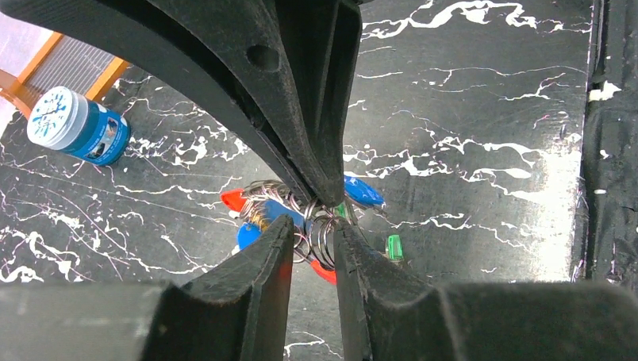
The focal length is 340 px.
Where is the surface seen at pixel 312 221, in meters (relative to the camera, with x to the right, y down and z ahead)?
(-0.003, 0.018, 0.147)

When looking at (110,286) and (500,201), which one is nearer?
(110,286)

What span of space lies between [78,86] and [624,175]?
1.819 ft

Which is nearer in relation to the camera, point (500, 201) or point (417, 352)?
point (417, 352)

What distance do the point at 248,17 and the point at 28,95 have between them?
0.528 m

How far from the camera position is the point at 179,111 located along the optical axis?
37.4cm

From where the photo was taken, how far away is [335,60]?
5.34 inches

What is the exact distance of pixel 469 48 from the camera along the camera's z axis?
10.82 inches

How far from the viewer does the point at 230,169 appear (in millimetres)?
324

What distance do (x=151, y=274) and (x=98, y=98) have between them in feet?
0.757

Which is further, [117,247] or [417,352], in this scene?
[117,247]

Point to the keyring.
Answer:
(267, 191)

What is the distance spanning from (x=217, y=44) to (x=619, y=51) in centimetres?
28.5

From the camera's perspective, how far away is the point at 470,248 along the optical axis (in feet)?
0.756

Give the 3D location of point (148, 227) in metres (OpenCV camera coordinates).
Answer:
(-0.170, 0.047, 0.340)

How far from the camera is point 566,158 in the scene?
0.741ft

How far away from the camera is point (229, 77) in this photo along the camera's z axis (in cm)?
10.0

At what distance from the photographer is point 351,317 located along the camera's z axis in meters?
0.078
